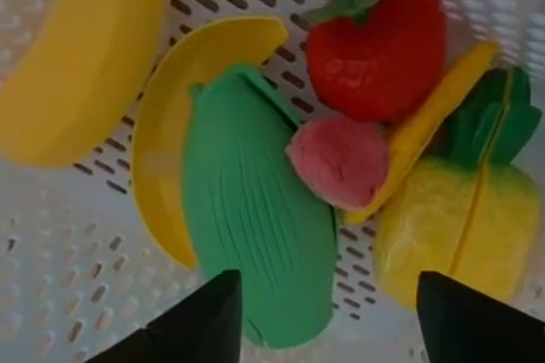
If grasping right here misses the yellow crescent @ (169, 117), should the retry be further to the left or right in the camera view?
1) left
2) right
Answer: 1) left
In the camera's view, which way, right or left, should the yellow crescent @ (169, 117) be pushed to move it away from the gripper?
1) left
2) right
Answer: 1) left
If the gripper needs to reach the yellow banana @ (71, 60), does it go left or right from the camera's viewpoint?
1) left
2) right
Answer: 1) left
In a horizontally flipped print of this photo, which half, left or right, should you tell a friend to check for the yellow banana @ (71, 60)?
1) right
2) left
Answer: 1) right
